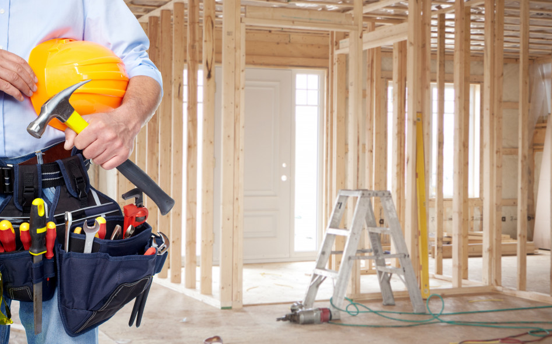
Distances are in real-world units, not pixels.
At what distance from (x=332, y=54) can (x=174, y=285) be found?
3077 millimetres

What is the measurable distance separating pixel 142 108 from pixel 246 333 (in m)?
3.46

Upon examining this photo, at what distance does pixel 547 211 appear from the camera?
29.4 feet

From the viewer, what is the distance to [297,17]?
5.14m

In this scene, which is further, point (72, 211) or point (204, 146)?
point (204, 146)

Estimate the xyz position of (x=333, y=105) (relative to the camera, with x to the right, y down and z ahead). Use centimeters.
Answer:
(65, -76, 660)

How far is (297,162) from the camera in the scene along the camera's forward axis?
7.72 meters

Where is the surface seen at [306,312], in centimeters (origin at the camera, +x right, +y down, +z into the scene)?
(24, 109, 452)

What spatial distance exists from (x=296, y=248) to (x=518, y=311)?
10.8ft

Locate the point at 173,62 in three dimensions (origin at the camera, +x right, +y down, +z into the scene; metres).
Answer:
(-1.02, -1.09, 5.81)

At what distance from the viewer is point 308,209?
7.86 meters

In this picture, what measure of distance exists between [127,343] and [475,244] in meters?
5.84

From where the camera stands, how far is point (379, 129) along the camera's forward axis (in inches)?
288

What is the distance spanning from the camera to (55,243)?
1.01 meters

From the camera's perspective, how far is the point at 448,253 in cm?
821

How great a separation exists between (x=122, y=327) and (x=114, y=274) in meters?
3.55

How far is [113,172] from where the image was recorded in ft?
21.5

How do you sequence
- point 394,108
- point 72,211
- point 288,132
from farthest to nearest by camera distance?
point 288,132 > point 394,108 > point 72,211

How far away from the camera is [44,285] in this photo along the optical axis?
3.34ft

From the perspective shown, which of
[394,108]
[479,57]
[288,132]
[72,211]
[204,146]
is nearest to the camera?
[72,211]

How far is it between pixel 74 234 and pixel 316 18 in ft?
14.8

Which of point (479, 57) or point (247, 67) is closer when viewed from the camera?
point (247, 67)

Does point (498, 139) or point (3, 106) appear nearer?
point (3, 106)
